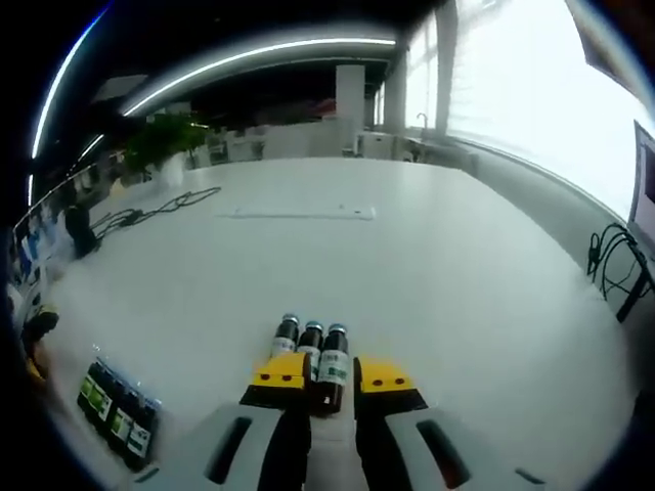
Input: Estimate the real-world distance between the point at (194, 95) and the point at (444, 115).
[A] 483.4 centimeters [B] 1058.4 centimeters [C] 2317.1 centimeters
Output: [A]
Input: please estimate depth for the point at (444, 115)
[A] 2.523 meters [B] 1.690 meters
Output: [B]
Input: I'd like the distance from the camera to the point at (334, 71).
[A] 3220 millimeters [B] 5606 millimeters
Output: [A]
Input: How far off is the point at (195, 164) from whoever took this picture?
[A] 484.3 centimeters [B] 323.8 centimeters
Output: [B]
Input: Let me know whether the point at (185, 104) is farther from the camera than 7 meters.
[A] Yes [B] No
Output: [B]
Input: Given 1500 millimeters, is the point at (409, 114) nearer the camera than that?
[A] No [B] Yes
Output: [A]
